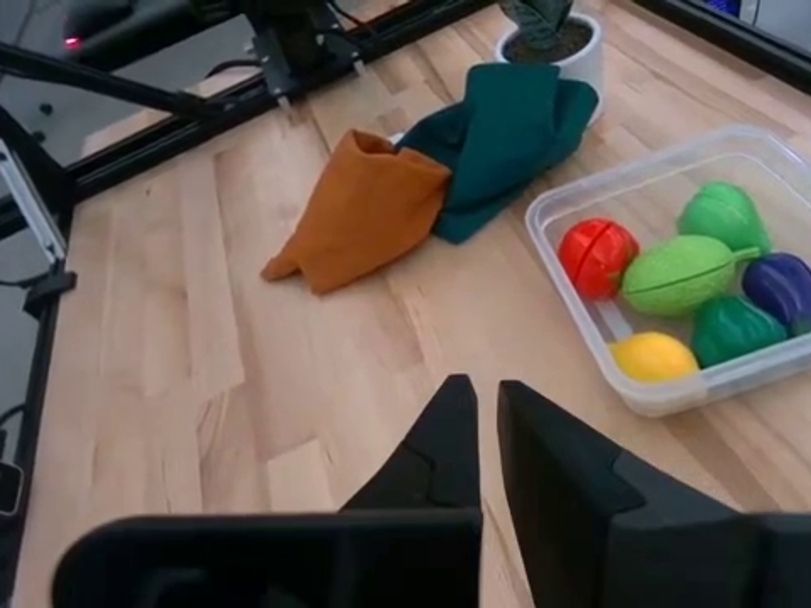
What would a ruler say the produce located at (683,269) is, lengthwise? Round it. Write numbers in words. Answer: seven centimetres
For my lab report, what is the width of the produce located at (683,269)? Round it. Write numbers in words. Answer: four centimetres
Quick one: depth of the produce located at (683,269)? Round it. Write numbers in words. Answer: thirty-four centimetres
